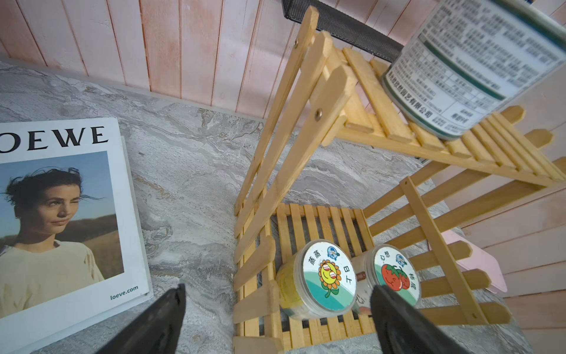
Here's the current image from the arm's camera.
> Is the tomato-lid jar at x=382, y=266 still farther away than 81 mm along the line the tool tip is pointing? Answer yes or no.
yes
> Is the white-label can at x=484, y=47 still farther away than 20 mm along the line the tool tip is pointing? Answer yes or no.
yes
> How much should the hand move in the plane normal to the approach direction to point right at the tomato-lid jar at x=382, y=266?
Move the gripper 5.6 in right and 5.2 in down.
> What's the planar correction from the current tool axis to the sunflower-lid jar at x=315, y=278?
Shift 1.7 in right and 4.5 in down.
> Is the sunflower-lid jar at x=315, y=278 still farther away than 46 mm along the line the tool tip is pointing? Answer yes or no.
yes
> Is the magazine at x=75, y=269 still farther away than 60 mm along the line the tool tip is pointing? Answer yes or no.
yes
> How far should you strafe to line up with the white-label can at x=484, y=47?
I'd say 4.2 in right.
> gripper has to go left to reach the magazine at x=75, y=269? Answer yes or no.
yes
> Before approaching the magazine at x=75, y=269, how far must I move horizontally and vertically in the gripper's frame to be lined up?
Aligning the claw with the magazine at x=75, y=269 in the gripper's own frame takes 8.7 in left and 3.5 in down.
